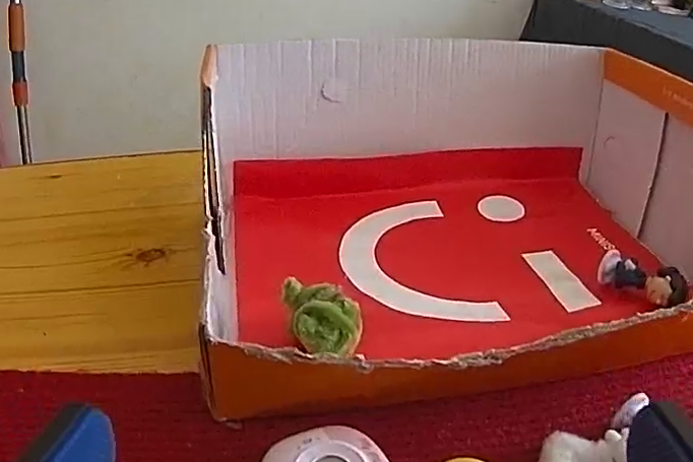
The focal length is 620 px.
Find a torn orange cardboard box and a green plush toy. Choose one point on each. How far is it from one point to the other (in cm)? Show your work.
Torn orange cardboard box: at (460, 186), depth ≈ 44.7 cm
Green plush toy: at (325, 323), depth ≈ 26.1 cm
Difference in the image plane ≈ 11.0 cm
Depth difference = 44.7 - 26.1 = 18.6 cm
Distance = √(difference in the image plane² + depth difference²) = √(11.0² + 18.6²) = 21.6 cm
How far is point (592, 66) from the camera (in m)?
0.427
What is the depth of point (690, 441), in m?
0.090
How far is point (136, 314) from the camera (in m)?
0.317
